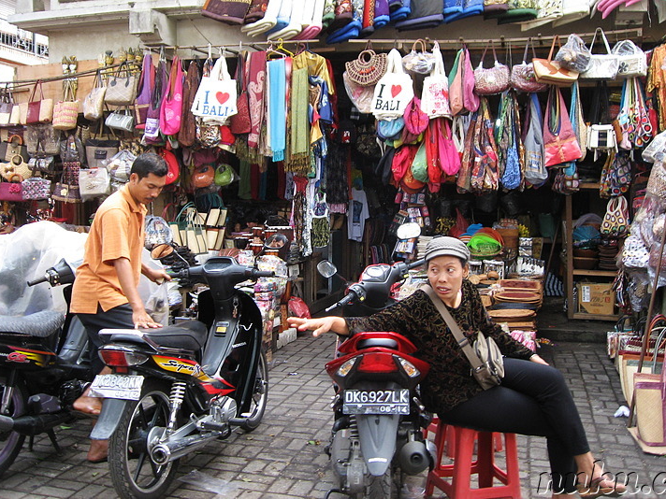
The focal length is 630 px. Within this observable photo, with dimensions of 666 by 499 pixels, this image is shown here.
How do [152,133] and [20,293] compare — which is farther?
[152,133]

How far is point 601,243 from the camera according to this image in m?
7.51

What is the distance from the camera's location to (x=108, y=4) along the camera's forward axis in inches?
316

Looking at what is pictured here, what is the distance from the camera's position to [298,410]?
502cm

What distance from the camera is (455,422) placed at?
9.87ft

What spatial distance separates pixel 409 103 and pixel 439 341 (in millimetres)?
4214

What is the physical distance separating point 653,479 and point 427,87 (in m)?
4.42

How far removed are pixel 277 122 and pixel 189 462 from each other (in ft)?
13.1

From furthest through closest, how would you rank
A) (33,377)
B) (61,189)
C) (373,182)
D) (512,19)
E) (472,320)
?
(373,182) → (61,189) → (512,19) → (33,377) → (472,320)

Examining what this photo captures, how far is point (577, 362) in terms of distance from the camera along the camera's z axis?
251 inches

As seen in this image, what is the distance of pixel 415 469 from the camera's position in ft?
9.52

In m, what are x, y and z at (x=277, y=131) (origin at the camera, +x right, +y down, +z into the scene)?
(-0.61, -1.29, 6.89)

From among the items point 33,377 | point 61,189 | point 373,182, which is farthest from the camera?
point 373,182

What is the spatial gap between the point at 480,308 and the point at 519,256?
494cm

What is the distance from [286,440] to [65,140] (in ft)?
18.3

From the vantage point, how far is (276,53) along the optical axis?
7.09 metres

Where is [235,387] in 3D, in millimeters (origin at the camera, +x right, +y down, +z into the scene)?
(-643, 907, 4140)

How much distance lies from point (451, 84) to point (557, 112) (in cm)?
116

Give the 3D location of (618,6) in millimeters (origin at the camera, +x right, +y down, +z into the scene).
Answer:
(2848, -2429, 6282)

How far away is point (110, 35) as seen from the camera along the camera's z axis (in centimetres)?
828

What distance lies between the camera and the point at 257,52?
22.9 ft
